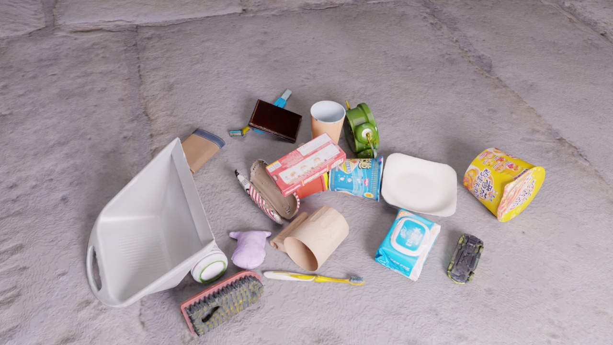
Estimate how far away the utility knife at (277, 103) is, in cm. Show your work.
Edges: (291, 90), (257, 132)
True size across the line of sight ≈ 14.0 cm
Size in pixels = sqrt((291 - 257)^2 + (132 - 90)^2) = 54 px
Focal length ≈ 440 px
Depth = focal length * true size / size in pixels = 440 * 14.0 / 54 = 114.1 cm
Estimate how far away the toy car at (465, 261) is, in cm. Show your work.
Edges: (473, 235), (456, 282)
True size across the line of sight ≈ 9.8 cm
Size in pixels = sqrt((473 - 456)^2 + (282 - 235)^2) = 50 px
Depth = focal length * true size / size in pixels = 440 * 9.8 / 50 = 86.2 cm
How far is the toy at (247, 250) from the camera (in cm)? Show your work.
Edges: (229, 234), (271, 234)
True size across the line of sight ≈ 8.0 cm
Size in pixels = 271 - 229 = 42 px
Depth = focal length * true size / size in pixels = 440 * 8.0 / 42 = 83.8 cm
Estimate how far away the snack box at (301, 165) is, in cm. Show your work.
Edges: (274, 182), (338, 145)
True size across the line of sight ≈ 15.2 cm
Size in pixels = sqrt((338 - 274)^2 + (182 - 145)^2) = 74 px
Depth = focal length * true size / size in pixels = 440 * 15.2 / 74 = 90.4 cm
